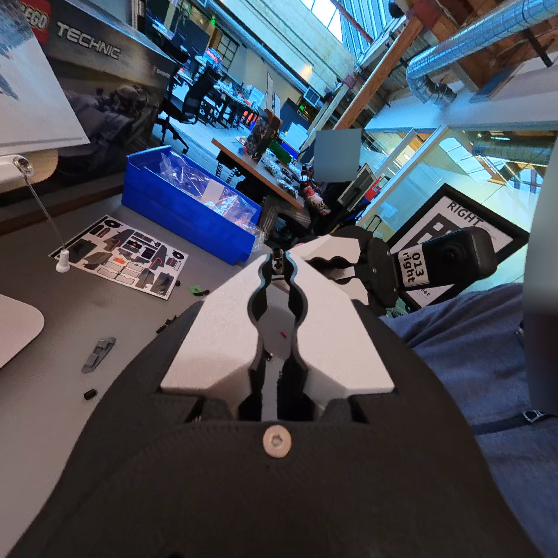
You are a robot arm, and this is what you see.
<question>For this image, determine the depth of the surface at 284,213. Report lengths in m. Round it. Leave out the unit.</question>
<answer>2.13</answer>
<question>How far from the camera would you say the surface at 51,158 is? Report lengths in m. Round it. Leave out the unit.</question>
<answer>0.21</answer>
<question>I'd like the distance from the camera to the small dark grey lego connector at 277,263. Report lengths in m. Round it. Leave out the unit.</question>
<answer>0.14</answer>
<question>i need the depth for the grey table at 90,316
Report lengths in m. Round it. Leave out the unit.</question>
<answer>0.30</answer>
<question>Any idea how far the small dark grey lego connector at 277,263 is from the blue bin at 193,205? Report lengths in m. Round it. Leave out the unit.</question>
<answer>0.40</answer>
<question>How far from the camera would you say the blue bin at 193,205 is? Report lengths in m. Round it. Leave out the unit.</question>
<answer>0.47</answer>
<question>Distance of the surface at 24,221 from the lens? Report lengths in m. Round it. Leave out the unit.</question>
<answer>0.33</answer>
